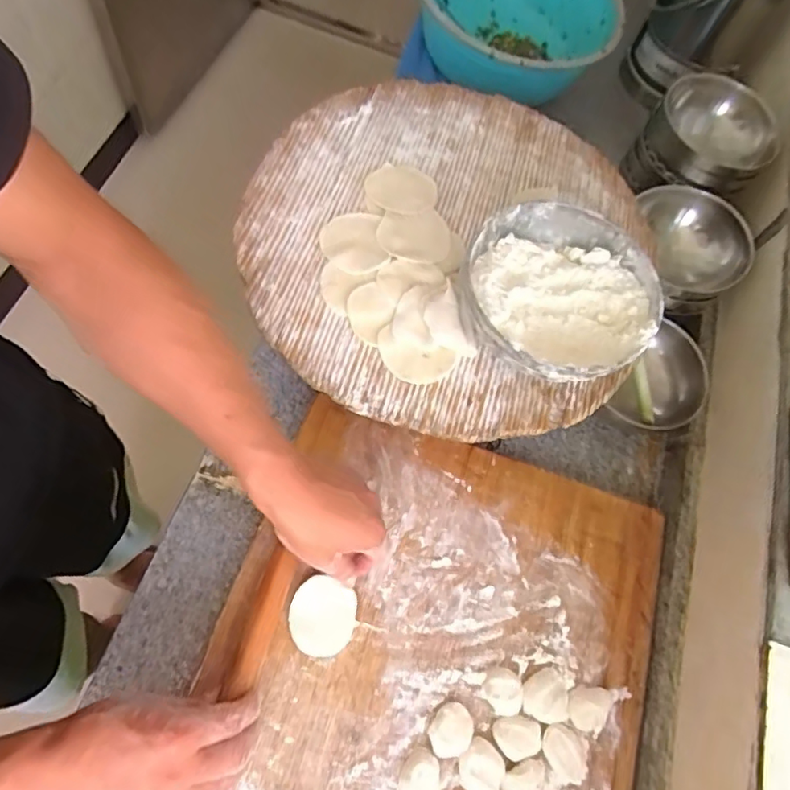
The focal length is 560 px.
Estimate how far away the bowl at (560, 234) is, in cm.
50.4
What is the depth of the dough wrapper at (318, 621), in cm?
50.6
